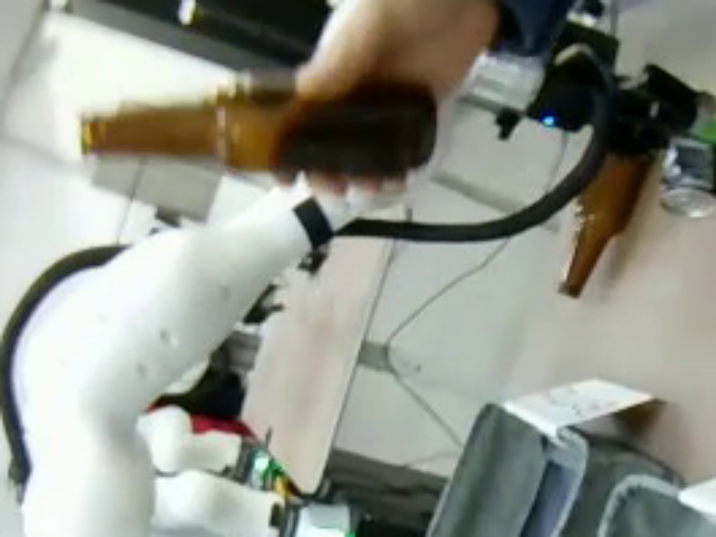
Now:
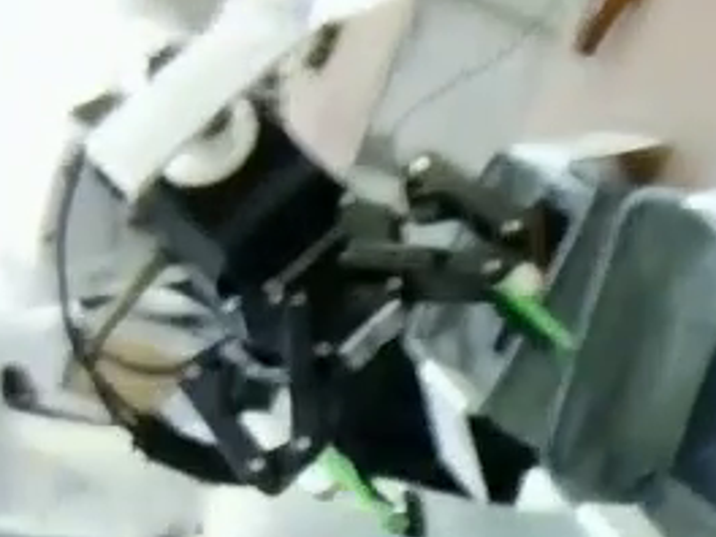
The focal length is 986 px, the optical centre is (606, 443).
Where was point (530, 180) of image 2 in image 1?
[523, 435]
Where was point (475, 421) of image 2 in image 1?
out of view
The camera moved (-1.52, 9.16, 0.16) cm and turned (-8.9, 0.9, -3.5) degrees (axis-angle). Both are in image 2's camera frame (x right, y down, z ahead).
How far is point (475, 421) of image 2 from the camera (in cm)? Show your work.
In image 1: out of view, so can't triangulate
Depth by eye ≈ 77.6 cm
